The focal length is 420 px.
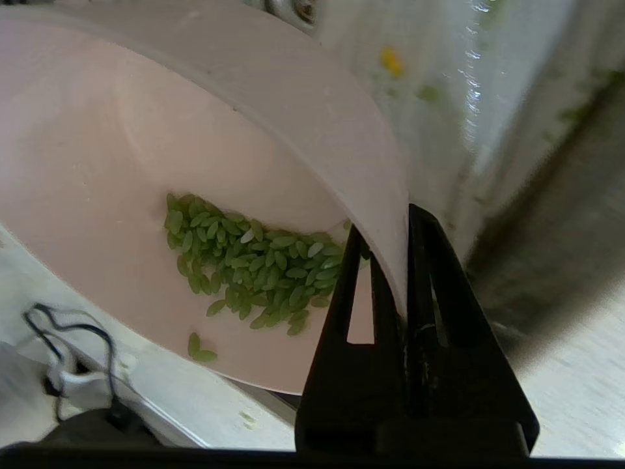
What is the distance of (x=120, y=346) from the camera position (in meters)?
0.48

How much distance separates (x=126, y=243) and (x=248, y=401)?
0.783 ft

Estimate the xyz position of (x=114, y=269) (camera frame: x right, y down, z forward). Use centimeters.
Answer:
(-7.6, 1.3, 17.0)

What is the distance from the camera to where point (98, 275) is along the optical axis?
6.59 inches

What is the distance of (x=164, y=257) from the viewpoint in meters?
0.18

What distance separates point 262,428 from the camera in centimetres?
38.0

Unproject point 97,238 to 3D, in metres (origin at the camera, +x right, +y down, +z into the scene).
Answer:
(-0.080, 0.002, 0.167)

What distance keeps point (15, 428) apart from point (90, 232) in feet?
2.14

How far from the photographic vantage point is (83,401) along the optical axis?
2.106 feet

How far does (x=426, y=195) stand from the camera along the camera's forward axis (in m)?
0.39

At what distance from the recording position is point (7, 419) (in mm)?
628

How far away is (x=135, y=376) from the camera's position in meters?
0.50

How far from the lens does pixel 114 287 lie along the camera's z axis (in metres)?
0.17

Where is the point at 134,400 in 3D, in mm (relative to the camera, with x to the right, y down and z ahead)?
(-225, 212, 557)
